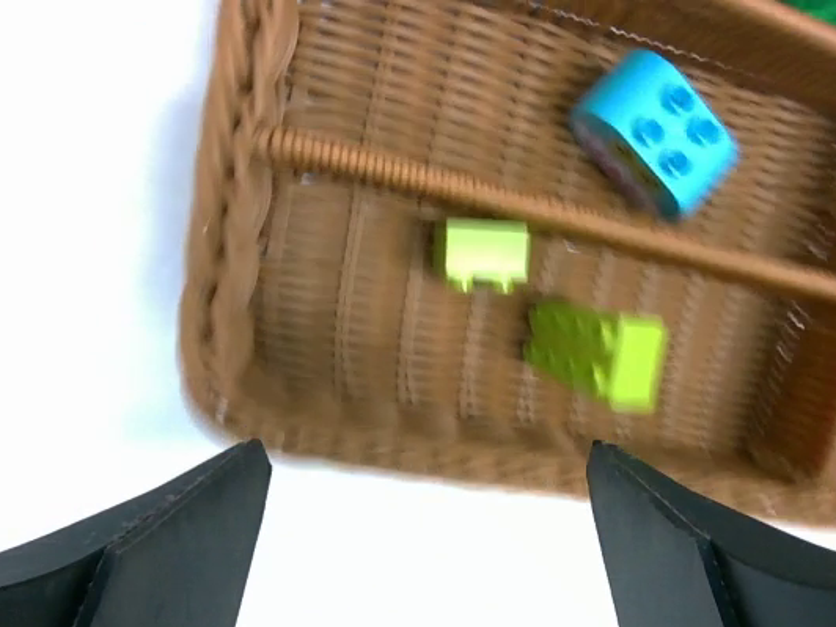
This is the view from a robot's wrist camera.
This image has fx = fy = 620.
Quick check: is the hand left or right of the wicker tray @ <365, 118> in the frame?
right
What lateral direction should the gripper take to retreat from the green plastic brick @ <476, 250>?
left
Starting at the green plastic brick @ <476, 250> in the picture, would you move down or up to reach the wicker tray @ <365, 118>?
up
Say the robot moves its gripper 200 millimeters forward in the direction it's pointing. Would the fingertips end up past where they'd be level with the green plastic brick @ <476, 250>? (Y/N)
Y
